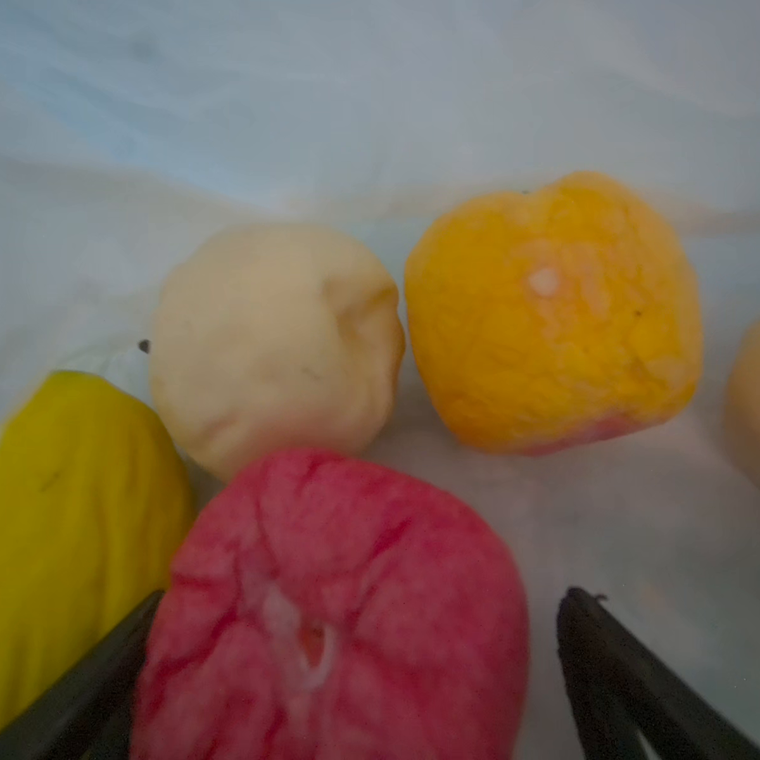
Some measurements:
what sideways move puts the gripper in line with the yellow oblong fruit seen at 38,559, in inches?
2.7in to the left

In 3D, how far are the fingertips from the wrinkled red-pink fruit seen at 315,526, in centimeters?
3.1cm

